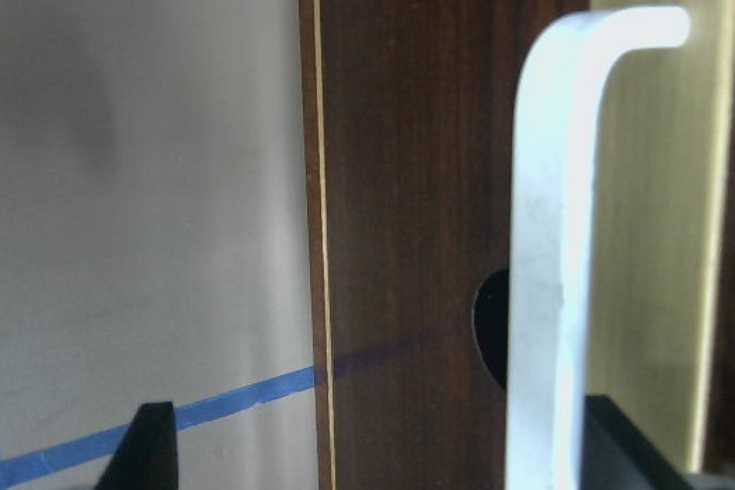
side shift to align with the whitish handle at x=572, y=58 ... 3.1 centimetres to the right
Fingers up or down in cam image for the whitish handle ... up
